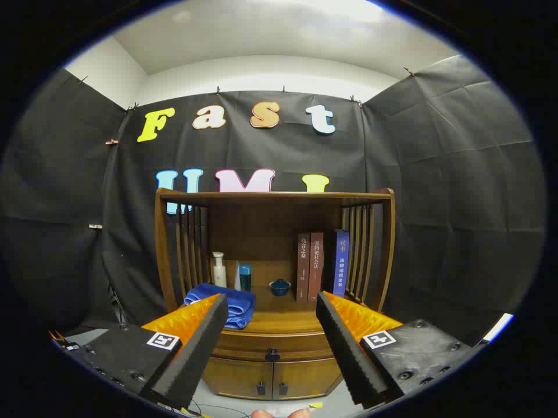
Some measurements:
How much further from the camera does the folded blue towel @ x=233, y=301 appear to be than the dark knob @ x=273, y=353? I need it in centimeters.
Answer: Approximately 10.0 cm.
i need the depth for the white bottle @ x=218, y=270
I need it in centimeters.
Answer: Approximately 58.1 cm.
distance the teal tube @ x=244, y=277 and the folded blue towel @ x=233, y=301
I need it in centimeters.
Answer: Approximately 14.3 cm.
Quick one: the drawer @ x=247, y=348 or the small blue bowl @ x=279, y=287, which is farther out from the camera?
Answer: The small blue bowl.
